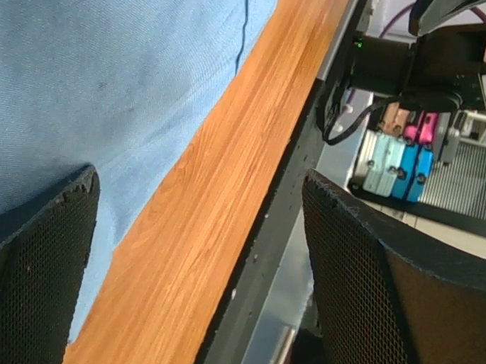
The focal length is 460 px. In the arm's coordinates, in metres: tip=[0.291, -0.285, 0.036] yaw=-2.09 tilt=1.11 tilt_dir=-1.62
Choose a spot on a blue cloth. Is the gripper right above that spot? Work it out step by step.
Blue cloth: pixel (4, 12)
Spot straight below the gripper: (125, 155)
Gap right in the image ≈ -0.046 m
Gap up in the image ≈ 0.060 m
Image right, in the arm's axes = (cos(yaw), sin(yaw)) = (cos(-2.09), sin(-2.09)) = (-0.496, -0.868)
Image up, in the arm's axes = (-sin(yaw), cos(yaw)) = (0.868, -0.496)
Move = gap right · image right + gap up · image up = -0.046 · (-0.496, -0.868) + 0.060 · (0.868, -0.496) = (0.075, 0.010) m
New position = tip + move = (0.291, -0.285) + (0.075, 0.010) = (0.366, -0.275) m
Length of the move = √(0.075² + 0.010²) = 0.076 m
Lined up (within 0.02 m)? 0.076 ≥ 0.02, so no
